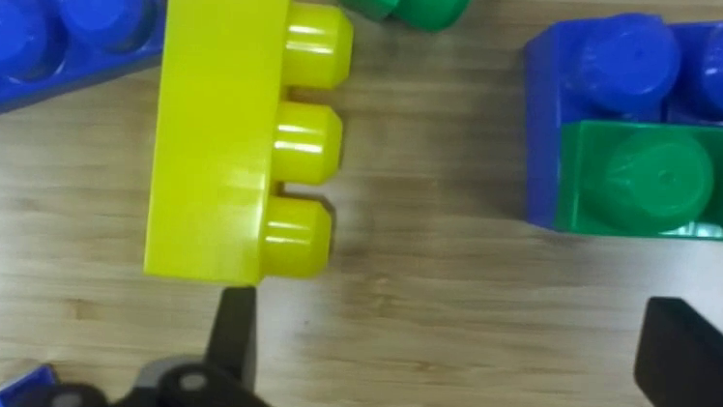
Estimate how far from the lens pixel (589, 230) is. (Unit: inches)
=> 7.6 in
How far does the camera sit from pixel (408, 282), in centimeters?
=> 25.7 cm
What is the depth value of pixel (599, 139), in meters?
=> 0.187 m
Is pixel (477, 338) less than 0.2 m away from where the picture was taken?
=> no
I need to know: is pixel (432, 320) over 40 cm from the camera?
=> no
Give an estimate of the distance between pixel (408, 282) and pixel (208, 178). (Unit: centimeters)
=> 8.3 cm
